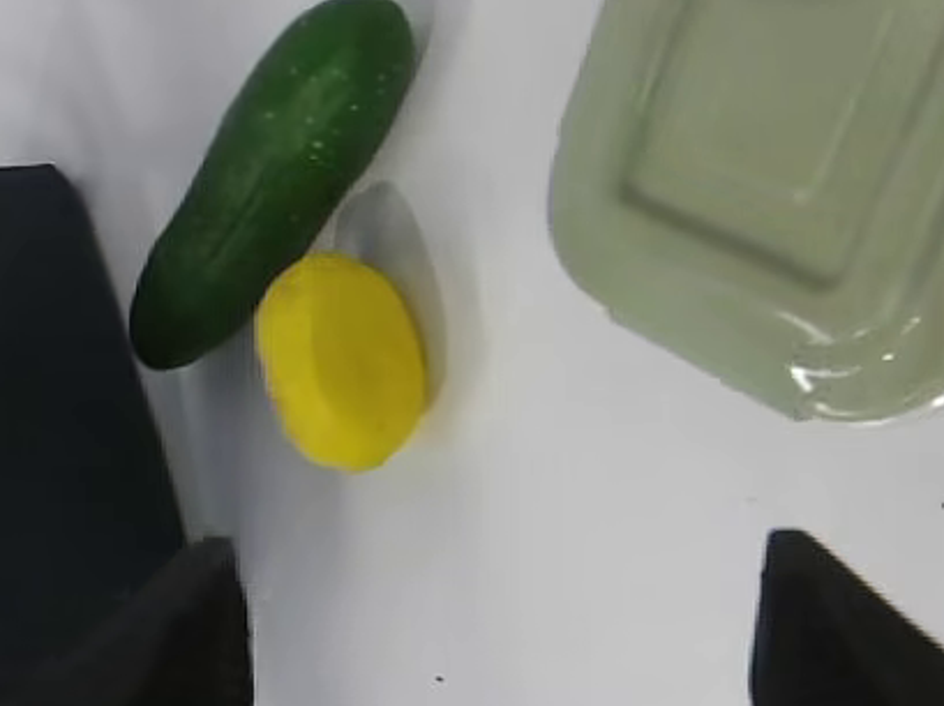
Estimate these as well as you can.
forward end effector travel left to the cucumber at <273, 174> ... 9.5 inches
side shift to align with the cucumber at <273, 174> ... 2.4 inches to the left
